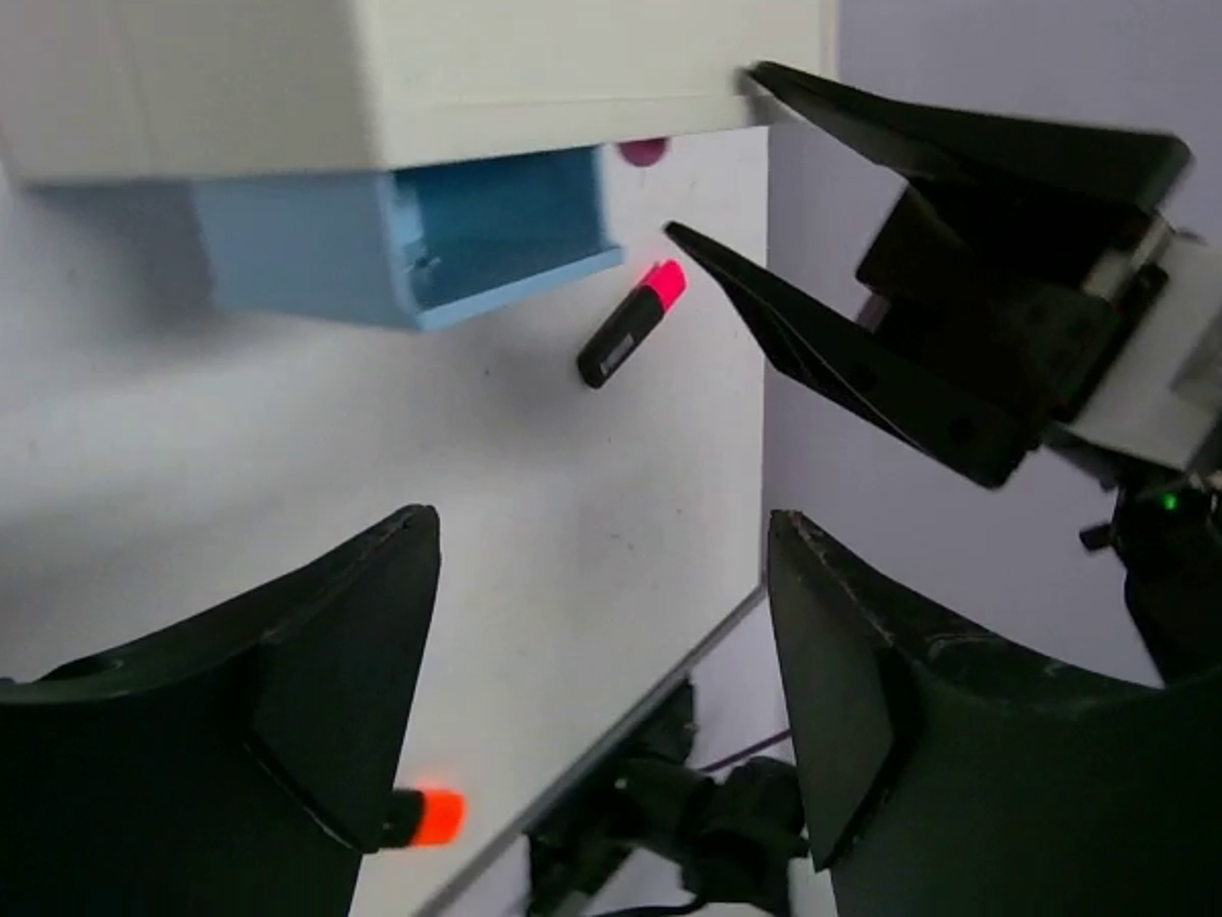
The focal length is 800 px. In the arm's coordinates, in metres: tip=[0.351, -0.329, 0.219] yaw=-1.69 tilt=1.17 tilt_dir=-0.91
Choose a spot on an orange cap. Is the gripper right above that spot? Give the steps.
Orange cap: at (442, 805)
Going straight down, the gripper lands at: (76, 431)
Offset right in the image ≈ 0.142 m
Offset up in the image ≈ -0.214 m
Image right, in the arm's axes = (cos(yaw), sin(yaw)) = (cos(-1.69), sin(-1.69)) = (-0.119, -0.993)
Image up, in the arm's axes = (-sin(yaw), cos(yaw)) = (0.993, -0.119)
Move = offset right * image right + offset up * image up = 0.142 * (-0.119, -0.993) + (-0.214) * (0.993, -0.119) = (-0.229, -0.116) m
Target = tip + move = (0.351, -0.329) + (-0.229, -0.116) = (0.122, -0.445) m
Distance to move = sqrt((-0.229)^2 + (-0.116)^2) = 0.257 m
Lined up (within 0.02 m)? 0.257 >= 0.02, so no
